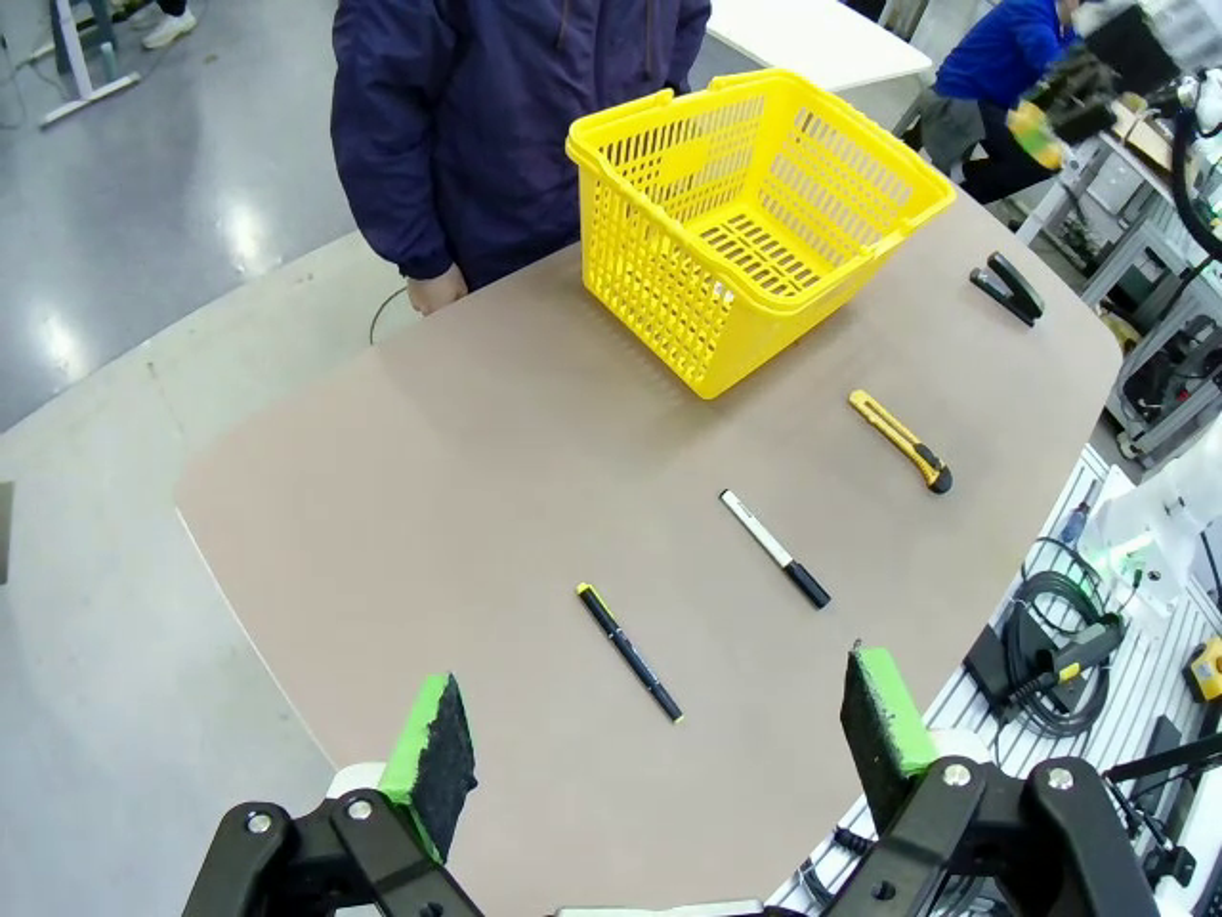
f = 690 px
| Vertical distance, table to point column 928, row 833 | 44.4 cm |
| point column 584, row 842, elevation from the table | 0.0 cm |
